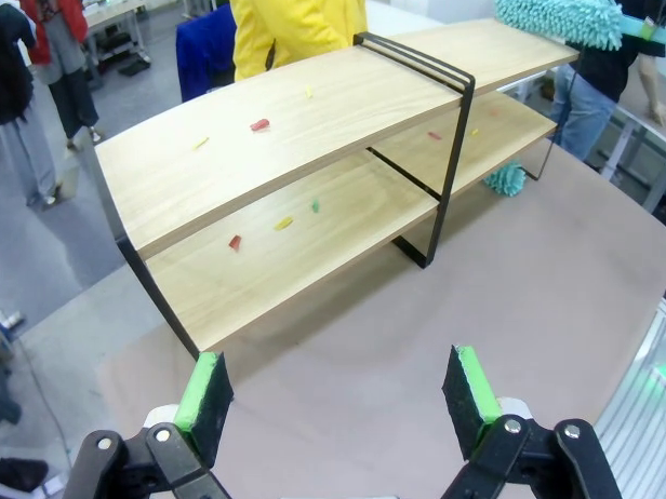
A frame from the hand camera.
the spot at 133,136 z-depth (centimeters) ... 38.2
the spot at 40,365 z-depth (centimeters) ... 143.0
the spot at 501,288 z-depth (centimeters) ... 65.9
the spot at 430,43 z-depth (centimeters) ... 54.4
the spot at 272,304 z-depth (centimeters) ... 46.6
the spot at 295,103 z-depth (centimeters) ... 41.4
